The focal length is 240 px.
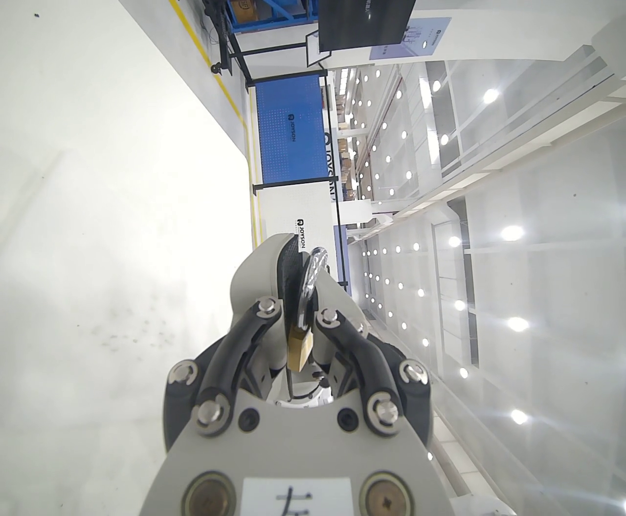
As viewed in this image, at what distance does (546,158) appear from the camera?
4.088m

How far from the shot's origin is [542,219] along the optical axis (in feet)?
13.654

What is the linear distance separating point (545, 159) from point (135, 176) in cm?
641.3

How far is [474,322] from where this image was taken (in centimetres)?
546.2

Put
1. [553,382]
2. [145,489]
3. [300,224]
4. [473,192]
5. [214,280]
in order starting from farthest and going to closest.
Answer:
[473,192], [553,382], [300,224], [214,280], [145,489]

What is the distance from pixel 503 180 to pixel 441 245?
6.713 feet

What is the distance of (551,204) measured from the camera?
400.9cm

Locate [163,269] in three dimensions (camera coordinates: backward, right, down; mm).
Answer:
(-298, -182, 15)

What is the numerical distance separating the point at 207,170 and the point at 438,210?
7.103 meters

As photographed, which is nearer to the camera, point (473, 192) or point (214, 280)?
point (214, 280)

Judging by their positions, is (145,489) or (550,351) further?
(550,351)

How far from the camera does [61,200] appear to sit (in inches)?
6.82

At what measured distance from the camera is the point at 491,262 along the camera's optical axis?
5.001 metres

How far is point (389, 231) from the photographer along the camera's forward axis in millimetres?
8134

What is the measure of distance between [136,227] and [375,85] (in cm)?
848.3

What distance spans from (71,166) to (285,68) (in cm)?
372.5

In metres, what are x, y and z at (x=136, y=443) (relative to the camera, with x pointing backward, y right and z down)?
(-0.235, -0.182, 0.201)

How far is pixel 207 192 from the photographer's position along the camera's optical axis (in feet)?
1.430

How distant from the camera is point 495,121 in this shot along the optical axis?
458.8 cm

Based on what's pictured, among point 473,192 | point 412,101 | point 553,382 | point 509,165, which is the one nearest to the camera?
point 553,382

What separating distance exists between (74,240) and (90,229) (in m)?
0.019

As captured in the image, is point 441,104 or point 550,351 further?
point 441,104

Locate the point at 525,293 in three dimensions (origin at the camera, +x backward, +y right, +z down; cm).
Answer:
(-432.3, 432.9, 70.2)
